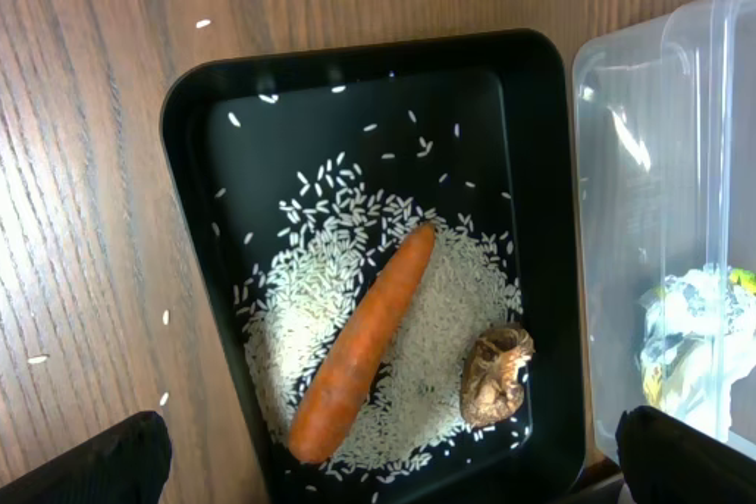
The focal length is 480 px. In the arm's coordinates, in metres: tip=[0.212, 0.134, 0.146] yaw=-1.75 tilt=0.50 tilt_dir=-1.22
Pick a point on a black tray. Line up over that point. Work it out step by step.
Black tray: pixel (482, 81)
Where the gripper would land: (259, 272)
Error right in the picture ≈ 0.122 m
Error up in the picture ≈ 0.096 m
Picture right, in the arm's axes = (cos(yaw), sin(yaw)) = (cos(-1.75), sin(-1.75)) = (-0.178, -0.984)
Picture up, in the arm's axes = (-sin(yaw), cos(yaw)) = (0.984, -0.178)
Move = error right · picture right + error up · picture up = 0.122 · (-0.178, -0.984) + 0.096 · (0.984, -0.178) = (0.073, -0.137) m
Target = tip + move = (0.212, 0.134) + (0.073, -0.137) = (0.285, -0.003) m
Length of the move = √(0.073² + (-0.137)²) = 0.155 m
Already lined up (within 0.02 m)? 0.155 ≥ 0.02, so no
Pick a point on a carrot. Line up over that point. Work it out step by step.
Carrot: pixel (335, 397)
Where the gripper would land: (259, 272)
Error right in the picture ≈ 0.030 m
Error up in the picture ≈ -0.060 m
Picture right, in the arm's axes = (cos(yaw), sin(yaw)) = (cos(-1.75), sin(-1.75)) = (-0.178, -0.984)
Picture up, in the arm's axes = (-sin(yaw), cos(yaw)) = (0.984, -0.178)
Move = error right · picture right + error up · picture up = 0.030 · (-0.178, -0.984) + (-0.060) · (0.984, -0.178) = (-0.064, -0.019) m
Target = tip + move = (0.212, 0.134) + (-0.064, -0.019) = (0.148, 0.115) m
Length of the move = √((-0.064)² + (-0.019)²) = 0.067 m
Already lined up (within 0.02 m)? 0.067 ≥ 0.02, so no
